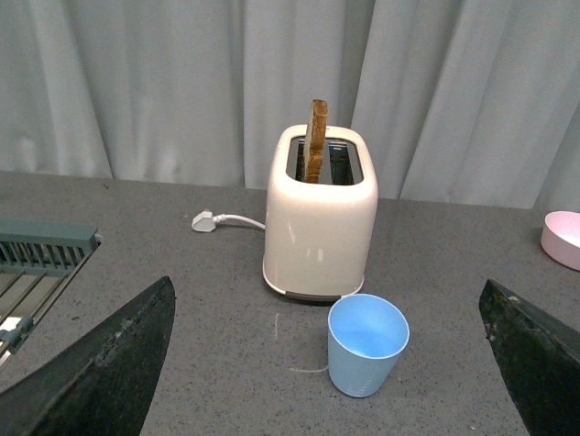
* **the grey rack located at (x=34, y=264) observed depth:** 59.0 centimetres
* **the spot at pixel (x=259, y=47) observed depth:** 59.8 centimetres
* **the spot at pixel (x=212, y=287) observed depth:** 49.6 centimetres
